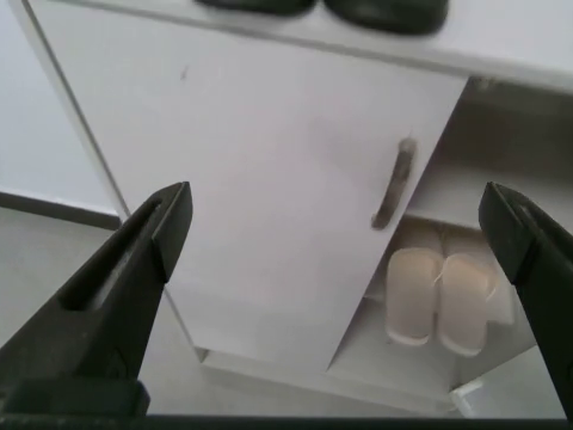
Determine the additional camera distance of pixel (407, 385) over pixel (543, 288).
20.2 inches
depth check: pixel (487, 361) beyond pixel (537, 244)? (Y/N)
Y
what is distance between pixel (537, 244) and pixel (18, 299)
36.8 inches
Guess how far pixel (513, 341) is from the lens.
18.9 inches
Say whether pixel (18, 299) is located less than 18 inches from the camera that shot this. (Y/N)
N
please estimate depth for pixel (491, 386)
20.5 inches
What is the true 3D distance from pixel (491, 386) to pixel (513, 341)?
3.4 inches
